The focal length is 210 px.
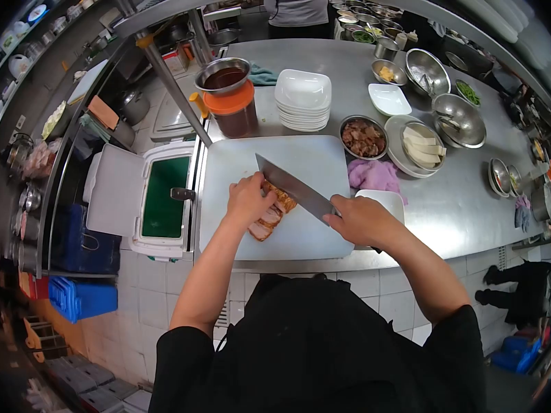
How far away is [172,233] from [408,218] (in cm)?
100.7

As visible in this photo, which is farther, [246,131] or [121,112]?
[121,112]

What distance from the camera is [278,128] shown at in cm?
65.9

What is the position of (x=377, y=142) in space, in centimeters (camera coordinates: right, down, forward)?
(29.7, -18.7, 54.4)

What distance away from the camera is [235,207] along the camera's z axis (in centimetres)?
42.5

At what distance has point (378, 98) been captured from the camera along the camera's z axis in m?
0.61

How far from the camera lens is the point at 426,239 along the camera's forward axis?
510 millimetres

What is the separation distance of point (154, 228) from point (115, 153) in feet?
1.36

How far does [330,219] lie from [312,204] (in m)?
0.10

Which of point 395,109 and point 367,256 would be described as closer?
point 367,256

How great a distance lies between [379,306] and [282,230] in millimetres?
1231

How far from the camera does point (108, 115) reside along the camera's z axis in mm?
1229

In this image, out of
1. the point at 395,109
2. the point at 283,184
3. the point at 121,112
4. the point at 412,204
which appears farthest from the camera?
the point at 121,112

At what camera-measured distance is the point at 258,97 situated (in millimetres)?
675

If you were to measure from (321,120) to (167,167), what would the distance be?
714 mm

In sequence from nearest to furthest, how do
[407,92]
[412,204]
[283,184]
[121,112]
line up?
[283,184], [412,204], [407,92], [121,112]

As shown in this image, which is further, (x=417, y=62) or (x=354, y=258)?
(x=417, y=62)

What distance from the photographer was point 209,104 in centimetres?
52.2

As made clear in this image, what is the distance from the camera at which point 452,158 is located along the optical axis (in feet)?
1.78

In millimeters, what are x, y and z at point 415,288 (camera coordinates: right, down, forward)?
(227, 133, 268)

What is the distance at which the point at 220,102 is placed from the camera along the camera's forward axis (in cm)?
51.7

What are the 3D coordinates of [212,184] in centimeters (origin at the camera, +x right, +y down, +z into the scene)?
(-17.2, -6.1, 56.2)

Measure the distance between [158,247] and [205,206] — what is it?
0.37 metres
